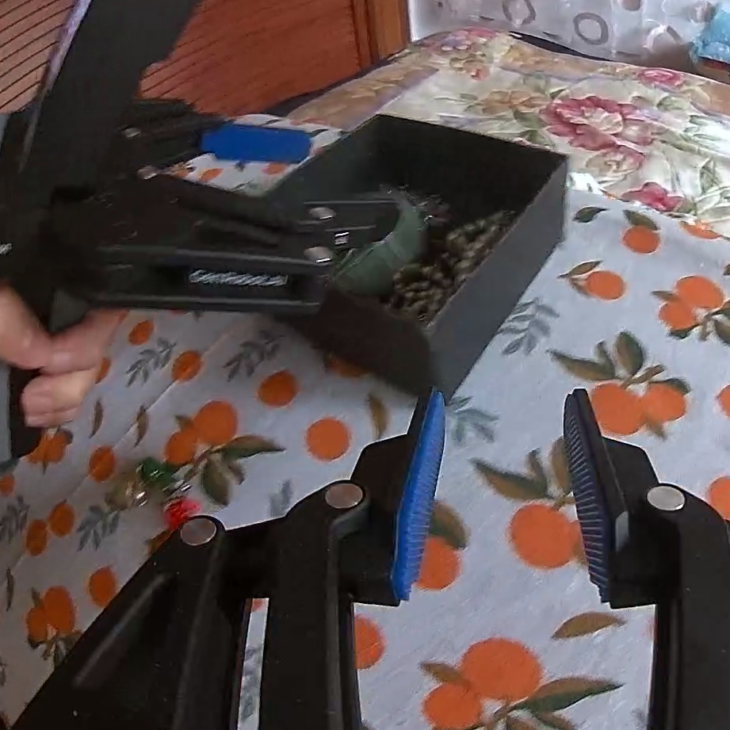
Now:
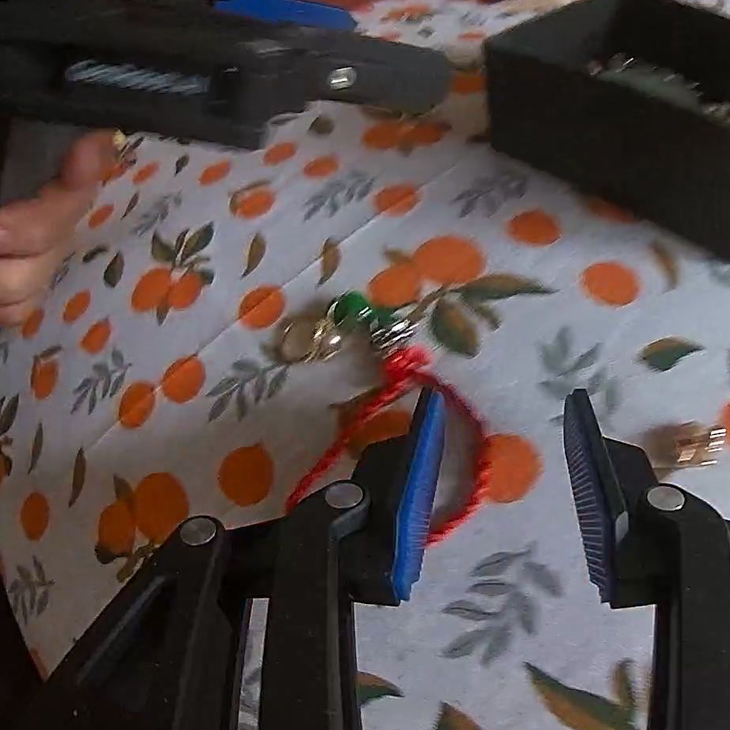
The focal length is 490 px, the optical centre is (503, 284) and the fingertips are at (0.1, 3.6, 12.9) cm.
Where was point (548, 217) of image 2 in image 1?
[289, 379]
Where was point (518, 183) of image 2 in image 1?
[273, 345]
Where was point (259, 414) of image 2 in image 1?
[106, 545]
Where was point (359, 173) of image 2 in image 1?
[164, 341]
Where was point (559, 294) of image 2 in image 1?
[287, 451]
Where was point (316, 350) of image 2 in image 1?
[132, 501]
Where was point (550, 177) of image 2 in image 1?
[300, 336]
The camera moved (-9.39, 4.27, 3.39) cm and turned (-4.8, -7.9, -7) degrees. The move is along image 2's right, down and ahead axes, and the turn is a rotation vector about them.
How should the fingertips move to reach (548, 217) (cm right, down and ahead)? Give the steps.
In image 1: (289, 379)
Lens distortion: too large to triangulate
Estimated depth: about 19.8 cm
Right of the camera = (x - centre x) * depth / focal length = (548 - 503) * 19.8 / 490 = 1.8 cm
Down from the camera = (y - centre y) * depth / focal length = (217 - 284) * 19.8 / 490 = -2.7 cm
Offset = (right, down, depth) - fingertips = (1.8, -2.7, 19.8) - (0.1, 3.6, 12.9) = (1.7, -6.3, 6.9) cm
Is that point where the fingertips would close? no
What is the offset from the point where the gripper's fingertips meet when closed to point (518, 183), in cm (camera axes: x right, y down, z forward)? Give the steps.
In image 1: (273, 345)
Lens distortion: too large to triangulate
Estimated depth: about 21.3 cm
Right of the camera = (x - centre x) * depth / focal length = (518 - 503) * 21.3 / 490 = 0.7 cm
Down from the camera = (y - centre y) * depth / focal length = (183 - 284) * 21.3 / 490 = -4.4 cm
Offset = (right, down, depth) - fingertips = (0.7, -4.4, 21.3) - (0.1, 3.6, 12.9) = (0.6, -8.0, 8.4) cm
Is that point where the fingertips would close? no
